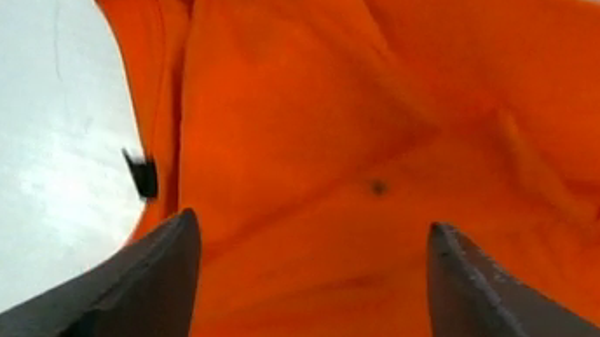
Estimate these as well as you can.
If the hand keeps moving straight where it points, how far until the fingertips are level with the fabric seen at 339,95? I'd say 0.12 meters.
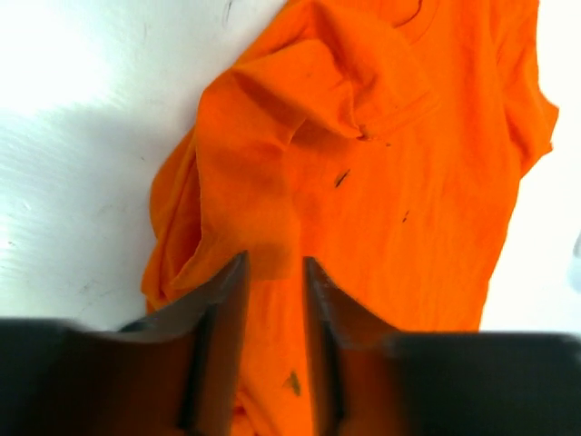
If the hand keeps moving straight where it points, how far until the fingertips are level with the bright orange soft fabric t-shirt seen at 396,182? I'd say 0.11 meters.
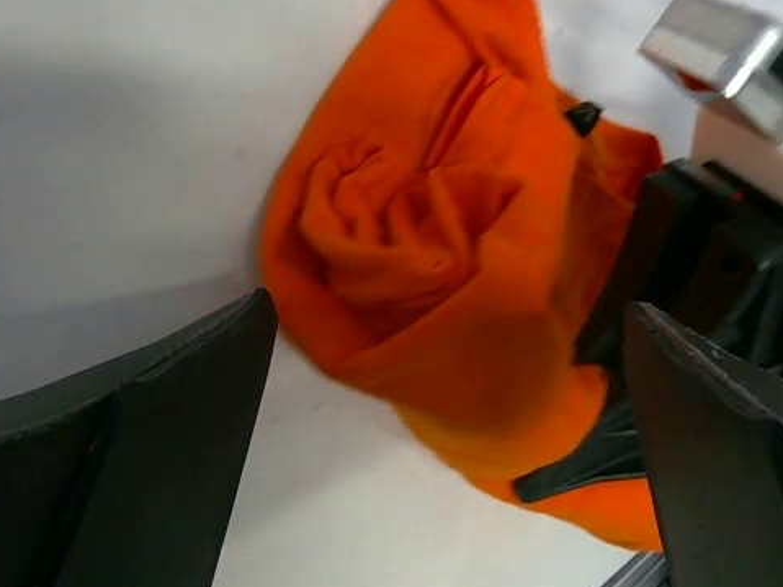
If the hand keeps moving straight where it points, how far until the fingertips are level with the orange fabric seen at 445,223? I'd say 0.04 meters.
